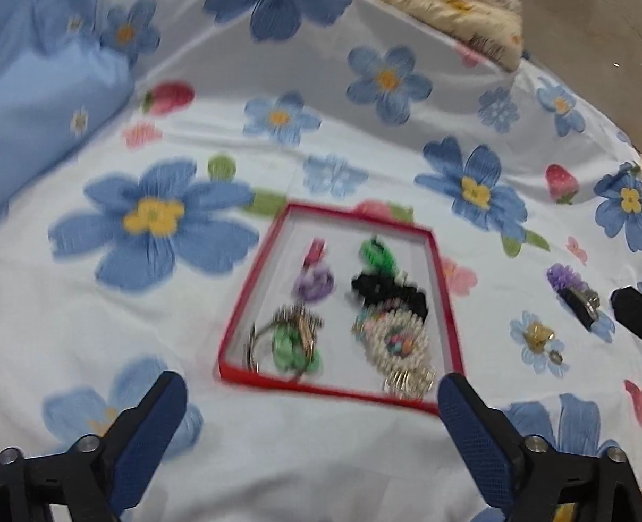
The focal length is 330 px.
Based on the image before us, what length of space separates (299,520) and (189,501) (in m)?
0.066

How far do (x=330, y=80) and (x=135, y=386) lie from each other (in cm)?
59.8

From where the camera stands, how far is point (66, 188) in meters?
0.379

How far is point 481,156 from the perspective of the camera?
2.137ft

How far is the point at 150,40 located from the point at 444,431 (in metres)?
0.806

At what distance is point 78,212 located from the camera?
35.5 cm

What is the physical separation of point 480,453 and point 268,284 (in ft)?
0.993

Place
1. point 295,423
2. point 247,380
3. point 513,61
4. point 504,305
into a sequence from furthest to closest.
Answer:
point 513,61
point 504,305
point 247,380
point 295,423

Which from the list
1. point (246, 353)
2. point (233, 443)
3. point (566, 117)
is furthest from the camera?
point (566, 117)

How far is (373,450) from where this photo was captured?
0.189 m

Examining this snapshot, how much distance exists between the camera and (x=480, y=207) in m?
0.614

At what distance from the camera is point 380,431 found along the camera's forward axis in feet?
0.662

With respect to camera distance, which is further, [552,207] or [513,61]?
[552,207]

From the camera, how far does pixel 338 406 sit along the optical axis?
219mm

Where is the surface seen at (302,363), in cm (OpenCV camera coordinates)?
(-1.6, 8.9, 27.4)

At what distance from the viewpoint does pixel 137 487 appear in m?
0.059

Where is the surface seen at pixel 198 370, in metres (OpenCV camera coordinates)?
(-0.101, 0.089, 0.245)

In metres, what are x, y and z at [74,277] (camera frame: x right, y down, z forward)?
(-0.263, 0.013, 0.277)

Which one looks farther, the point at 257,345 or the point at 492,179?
the point at 492,179

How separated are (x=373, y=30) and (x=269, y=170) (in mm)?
354

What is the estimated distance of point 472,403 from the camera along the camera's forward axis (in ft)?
0.272

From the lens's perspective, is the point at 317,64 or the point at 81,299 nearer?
the point at 81,299

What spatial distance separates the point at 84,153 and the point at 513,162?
89.3 centimetres
